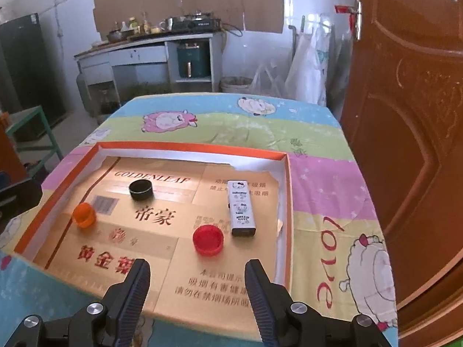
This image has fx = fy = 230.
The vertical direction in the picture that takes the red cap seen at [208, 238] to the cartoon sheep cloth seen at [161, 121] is up.
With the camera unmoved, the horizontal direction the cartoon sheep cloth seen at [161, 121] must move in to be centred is right.
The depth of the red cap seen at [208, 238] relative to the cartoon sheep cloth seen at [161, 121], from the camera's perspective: closer.
